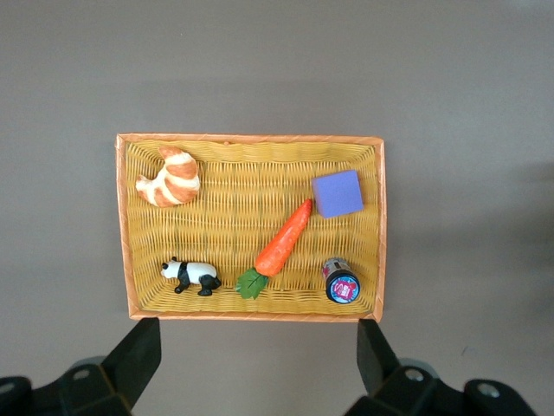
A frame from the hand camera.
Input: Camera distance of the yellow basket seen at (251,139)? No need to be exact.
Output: 0.49 m.
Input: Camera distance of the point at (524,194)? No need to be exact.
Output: 0.56 m.
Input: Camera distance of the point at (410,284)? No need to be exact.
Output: 0.58 m.
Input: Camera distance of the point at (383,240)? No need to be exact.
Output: 0.50 m.
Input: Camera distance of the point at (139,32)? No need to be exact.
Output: 0.53 m.
